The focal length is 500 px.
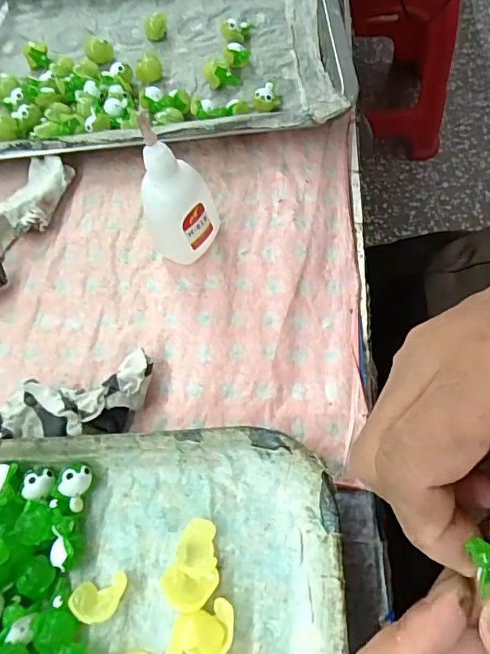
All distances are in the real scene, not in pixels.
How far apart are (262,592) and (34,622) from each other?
0.318 ft

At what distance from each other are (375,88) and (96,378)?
1.254 m

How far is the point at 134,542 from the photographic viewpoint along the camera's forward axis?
25.1 cm

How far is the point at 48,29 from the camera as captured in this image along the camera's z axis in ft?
1.360

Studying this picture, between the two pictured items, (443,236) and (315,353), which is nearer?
(315,353)

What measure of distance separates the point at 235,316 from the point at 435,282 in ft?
0.621

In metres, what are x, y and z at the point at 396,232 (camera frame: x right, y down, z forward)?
(0.351, -0.219, 1.114)

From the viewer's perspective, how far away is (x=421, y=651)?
178 mm

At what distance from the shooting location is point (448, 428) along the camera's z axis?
15.7cm

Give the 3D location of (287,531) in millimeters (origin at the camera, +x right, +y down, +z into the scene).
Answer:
(21, 94, 243)

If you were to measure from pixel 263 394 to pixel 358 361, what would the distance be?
5.8cm

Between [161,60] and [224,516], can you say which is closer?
[224,516]

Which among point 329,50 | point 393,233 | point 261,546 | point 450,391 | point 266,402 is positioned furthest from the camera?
point 393,233

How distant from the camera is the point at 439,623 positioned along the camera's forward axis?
0.582ft

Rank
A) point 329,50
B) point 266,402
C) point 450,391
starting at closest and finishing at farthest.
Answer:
point 450,391 < point 266,402 < point 329,50

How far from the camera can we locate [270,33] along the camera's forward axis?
380 mm

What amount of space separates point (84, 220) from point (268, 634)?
0.257 metres

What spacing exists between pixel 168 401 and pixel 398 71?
1.262m

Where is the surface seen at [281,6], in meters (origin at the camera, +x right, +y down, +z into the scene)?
(0.031, -0.269, 0.390)

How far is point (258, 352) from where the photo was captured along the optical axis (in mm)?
285

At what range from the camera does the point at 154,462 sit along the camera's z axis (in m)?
0.256

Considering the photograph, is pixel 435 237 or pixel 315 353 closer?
pixel 315 353

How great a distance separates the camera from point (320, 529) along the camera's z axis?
8.96 inches
